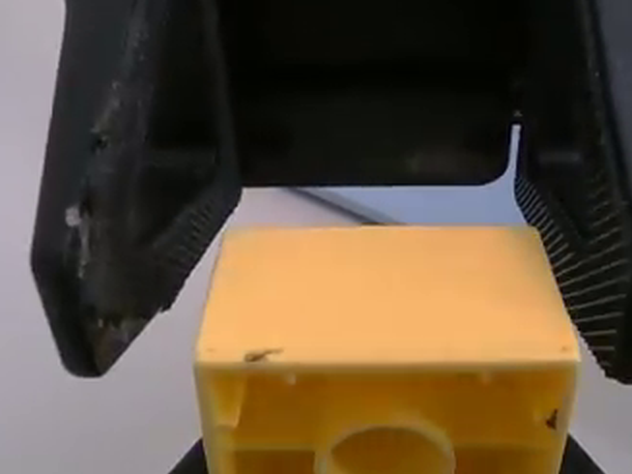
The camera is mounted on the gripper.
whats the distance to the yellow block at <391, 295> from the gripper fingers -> 0.033 meters.
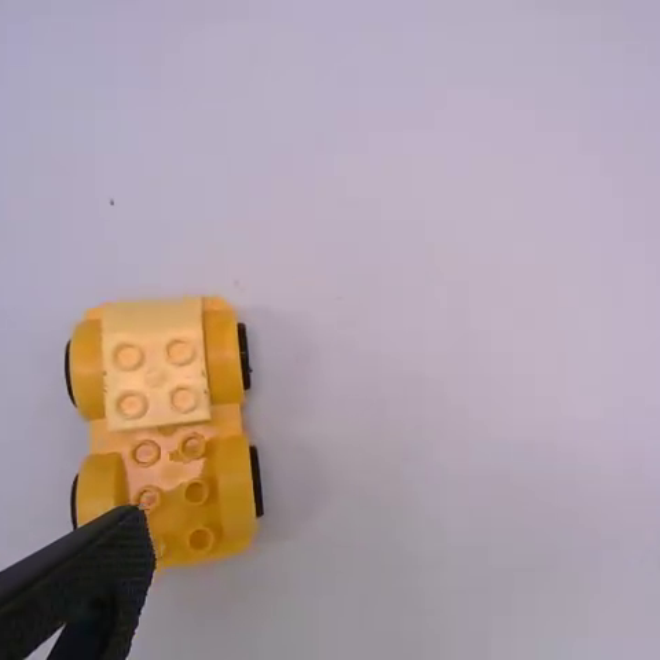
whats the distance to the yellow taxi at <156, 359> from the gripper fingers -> 0.122 meters.
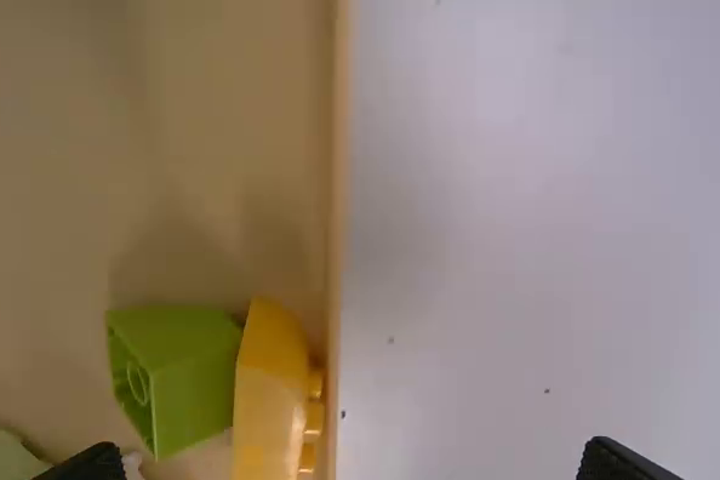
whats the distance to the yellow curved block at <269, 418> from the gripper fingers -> 0.038 meters.
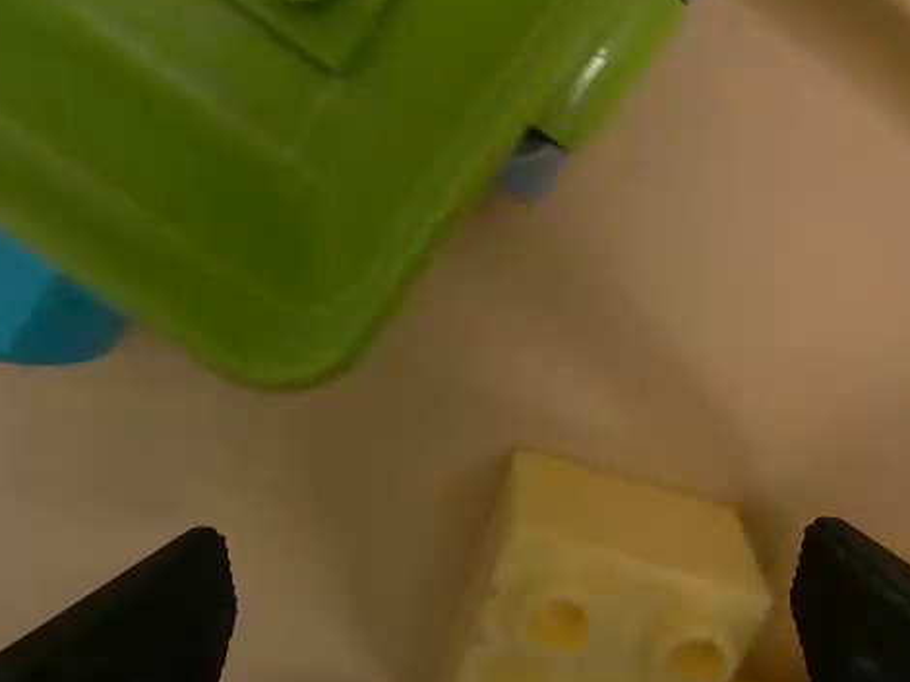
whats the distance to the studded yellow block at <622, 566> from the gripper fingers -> 0.014 meters.
